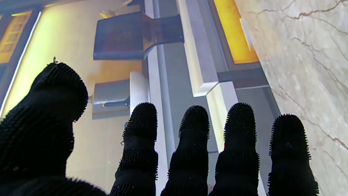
Question: How far away does point 80,7 sit from the point where this was shot in inches?
Answer: 28.1 in

Question: distance from point 80,7 to point 302,119 in inches?
Answer: 28.1 in

Question: Which is nearer to the camera, would you say: point 302,119 or point 94,94?
Answer: point 302,119

Question: Estimate depth: point 257,75. Give it in inches.
Answer: 20.7 in

Question: What's the z-distance of point 10,71 from the camera in inches?
Answer: 23.3 in

